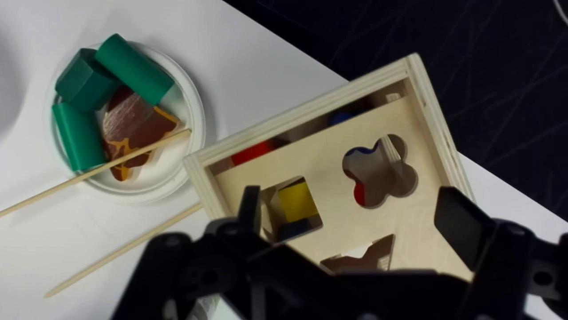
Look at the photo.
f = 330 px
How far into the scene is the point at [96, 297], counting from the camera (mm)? 332 mm from the camera.
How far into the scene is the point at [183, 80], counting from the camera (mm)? 286 mm from the camera.
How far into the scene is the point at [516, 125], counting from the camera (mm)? 1082 mm from the camera.
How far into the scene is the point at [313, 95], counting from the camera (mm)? 302 mm from the camera.
